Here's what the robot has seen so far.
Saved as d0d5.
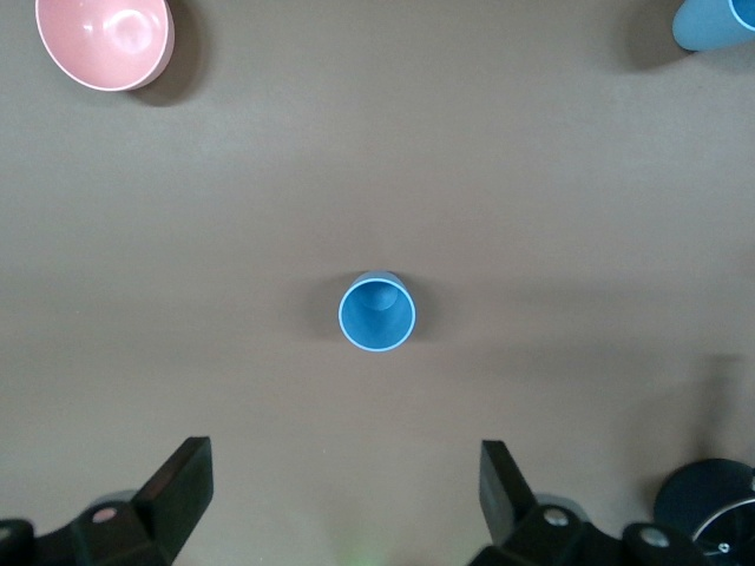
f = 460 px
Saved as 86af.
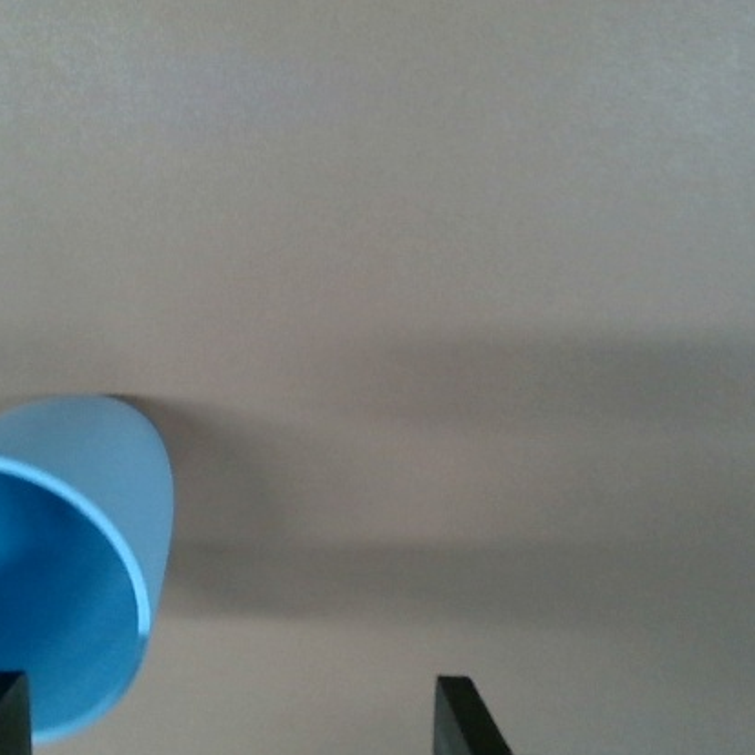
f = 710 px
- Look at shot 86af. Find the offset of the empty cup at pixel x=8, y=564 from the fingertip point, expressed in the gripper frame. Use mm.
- Left by 82 mm, up by 8 mm, forward by 76 mm
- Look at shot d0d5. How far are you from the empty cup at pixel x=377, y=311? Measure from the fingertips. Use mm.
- 410 mm
